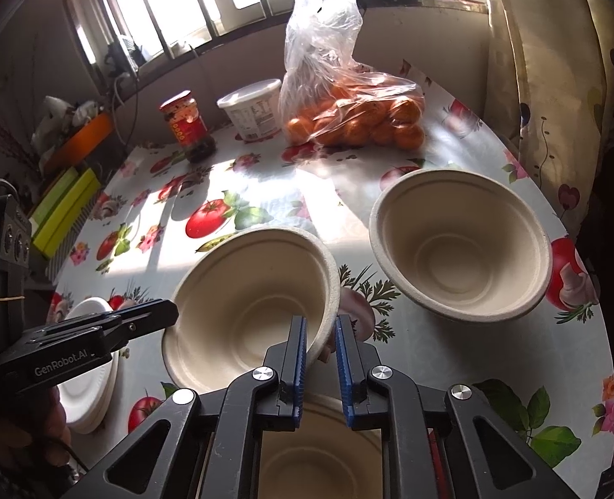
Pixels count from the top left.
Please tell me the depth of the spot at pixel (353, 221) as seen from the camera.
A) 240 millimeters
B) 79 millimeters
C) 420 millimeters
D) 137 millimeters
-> A
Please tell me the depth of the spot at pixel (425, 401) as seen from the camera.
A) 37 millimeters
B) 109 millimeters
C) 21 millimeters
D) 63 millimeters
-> D
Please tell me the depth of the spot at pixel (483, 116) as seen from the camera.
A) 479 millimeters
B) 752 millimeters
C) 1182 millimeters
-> A
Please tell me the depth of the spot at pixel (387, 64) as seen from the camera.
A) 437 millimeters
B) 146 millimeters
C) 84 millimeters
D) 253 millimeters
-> A
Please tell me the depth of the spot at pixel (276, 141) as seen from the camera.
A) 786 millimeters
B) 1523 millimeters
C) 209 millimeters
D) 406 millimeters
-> D
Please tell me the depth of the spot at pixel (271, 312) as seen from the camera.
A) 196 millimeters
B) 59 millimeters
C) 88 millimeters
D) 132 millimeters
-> A
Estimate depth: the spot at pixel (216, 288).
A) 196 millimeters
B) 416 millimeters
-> A
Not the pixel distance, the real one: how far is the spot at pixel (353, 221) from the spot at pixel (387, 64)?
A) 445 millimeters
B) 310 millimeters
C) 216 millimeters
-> A
